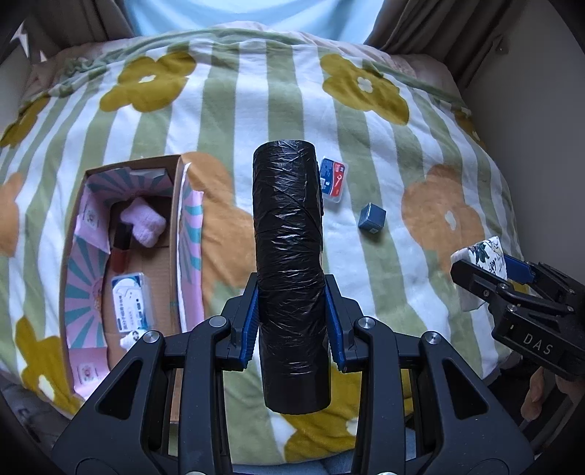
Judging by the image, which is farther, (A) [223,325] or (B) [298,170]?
(B) [298,170]

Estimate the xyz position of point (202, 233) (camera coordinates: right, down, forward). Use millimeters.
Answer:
(-138, 15, 324)

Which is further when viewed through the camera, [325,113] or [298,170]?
[325,113]

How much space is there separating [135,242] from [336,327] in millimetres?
341

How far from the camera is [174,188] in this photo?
23.9 cm

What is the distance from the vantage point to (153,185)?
0.288 m

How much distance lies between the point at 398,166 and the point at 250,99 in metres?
0.346

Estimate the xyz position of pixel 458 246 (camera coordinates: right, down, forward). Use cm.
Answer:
(37.5, 5.1, 40.7)

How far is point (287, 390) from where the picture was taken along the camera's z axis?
0.086m

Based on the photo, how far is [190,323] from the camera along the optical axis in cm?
21.4

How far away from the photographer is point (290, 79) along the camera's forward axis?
1.530ft

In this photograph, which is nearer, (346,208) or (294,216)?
(294,216)

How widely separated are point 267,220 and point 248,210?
0.885 feet

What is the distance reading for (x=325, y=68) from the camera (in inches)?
19.36

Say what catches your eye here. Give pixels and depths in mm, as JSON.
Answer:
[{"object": "dark bottle", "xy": [120, 248], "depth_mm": 254}, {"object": "white-blue packet", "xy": [128, 303], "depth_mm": 229}, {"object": "open cardboard box", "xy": [172, 234], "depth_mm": 218}]

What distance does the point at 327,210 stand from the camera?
15.35 inches

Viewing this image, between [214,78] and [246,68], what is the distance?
10.4cm

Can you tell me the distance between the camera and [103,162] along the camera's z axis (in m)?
0.309
